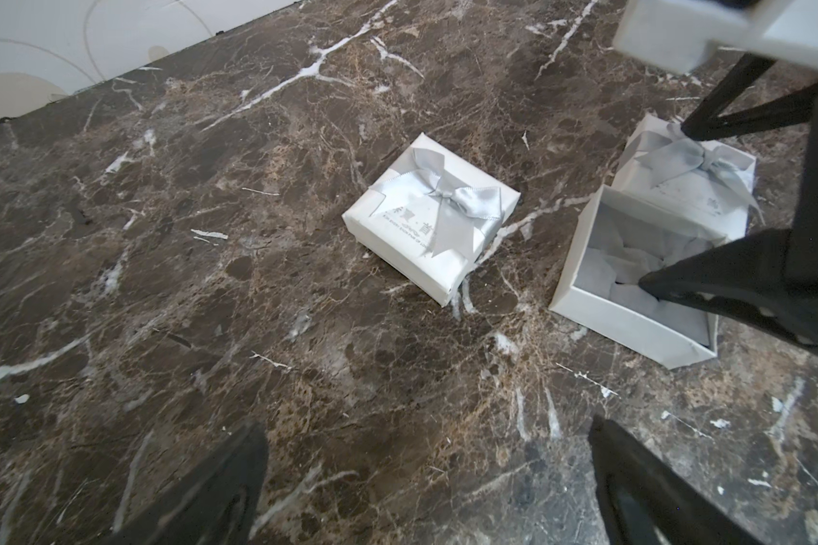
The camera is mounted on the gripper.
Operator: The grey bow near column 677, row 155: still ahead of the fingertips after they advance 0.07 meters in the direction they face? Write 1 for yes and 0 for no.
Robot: 1
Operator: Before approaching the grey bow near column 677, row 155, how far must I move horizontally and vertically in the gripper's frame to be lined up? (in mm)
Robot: 163 millimeters to the right, then 46 millimeters up
